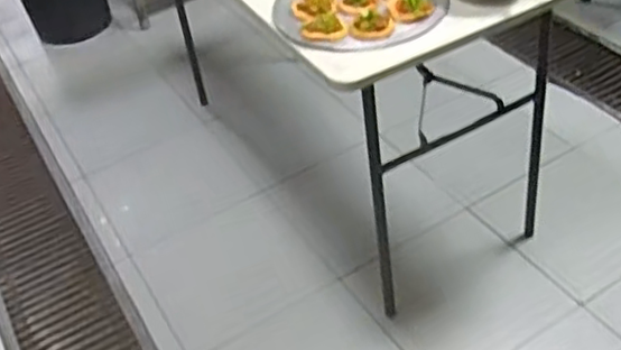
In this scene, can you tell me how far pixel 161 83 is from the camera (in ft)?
9.400

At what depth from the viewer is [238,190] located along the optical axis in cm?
226.8

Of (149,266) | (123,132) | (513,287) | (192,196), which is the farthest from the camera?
(123,132)

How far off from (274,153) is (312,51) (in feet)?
3.551

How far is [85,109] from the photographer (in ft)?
9.168

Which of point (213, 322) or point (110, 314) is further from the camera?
point (110, 314)

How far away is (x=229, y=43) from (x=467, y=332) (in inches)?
52.15

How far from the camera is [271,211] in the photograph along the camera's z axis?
2152 mm

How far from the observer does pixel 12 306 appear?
214.9 centimetres

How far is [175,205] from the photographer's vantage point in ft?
7.436

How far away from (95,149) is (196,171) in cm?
41.5

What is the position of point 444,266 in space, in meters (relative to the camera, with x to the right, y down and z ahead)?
(0.348, 0.236, 1.896)

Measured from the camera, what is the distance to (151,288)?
199.1 centimetres

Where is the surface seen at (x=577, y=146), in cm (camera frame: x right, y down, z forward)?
(82.3, -8.9, 222.0)

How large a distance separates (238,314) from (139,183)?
0.699 m

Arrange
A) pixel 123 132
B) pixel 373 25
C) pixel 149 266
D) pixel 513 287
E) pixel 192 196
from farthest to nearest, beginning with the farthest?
pixel 123 132, pixel 192 196, pixel 149 266, pixel 513 287, pixel 373 25

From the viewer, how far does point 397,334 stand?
1775 millimetres

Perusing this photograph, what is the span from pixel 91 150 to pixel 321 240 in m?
0.973

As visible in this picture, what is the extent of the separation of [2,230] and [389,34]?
160.5cm

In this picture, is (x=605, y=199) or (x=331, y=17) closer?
(x=331, y=17)

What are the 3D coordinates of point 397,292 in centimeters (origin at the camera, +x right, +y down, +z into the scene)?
(22.1, 29.6, 185.9)

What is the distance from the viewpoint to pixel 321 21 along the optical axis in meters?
1.320

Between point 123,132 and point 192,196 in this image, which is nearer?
point 192,196
